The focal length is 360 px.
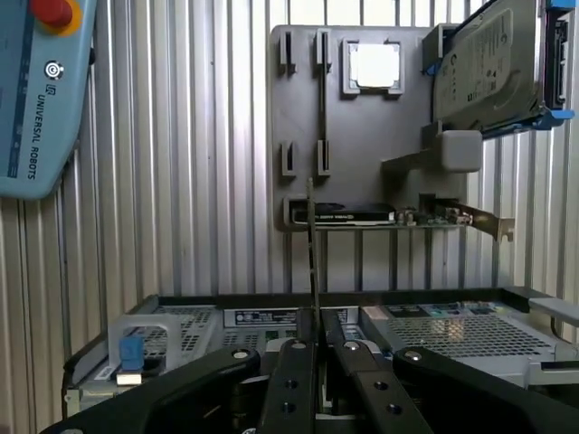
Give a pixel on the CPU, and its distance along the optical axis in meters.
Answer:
[373, 66], 0.361 meters

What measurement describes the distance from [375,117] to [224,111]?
6.34 inches

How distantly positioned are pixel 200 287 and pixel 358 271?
176 mm

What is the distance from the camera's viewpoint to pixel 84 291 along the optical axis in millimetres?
380

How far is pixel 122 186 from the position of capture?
0.378 meters

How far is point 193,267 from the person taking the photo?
1.272 ft

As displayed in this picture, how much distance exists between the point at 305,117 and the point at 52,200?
282mm

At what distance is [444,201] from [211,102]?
26.2cm

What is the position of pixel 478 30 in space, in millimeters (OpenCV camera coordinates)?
(160, -161, 297)

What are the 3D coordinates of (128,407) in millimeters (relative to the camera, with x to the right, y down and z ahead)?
(-35, 41, 78)

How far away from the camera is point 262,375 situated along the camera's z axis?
0.103 meters

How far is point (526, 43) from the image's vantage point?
244 millimetres

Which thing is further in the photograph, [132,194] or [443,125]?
[132,194]

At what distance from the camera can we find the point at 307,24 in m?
0.376

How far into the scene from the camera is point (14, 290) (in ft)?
1.230

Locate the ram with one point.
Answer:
(314, 254)

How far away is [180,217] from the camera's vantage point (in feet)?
1.259

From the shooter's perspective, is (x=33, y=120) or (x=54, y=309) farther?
(x=54, y=309)
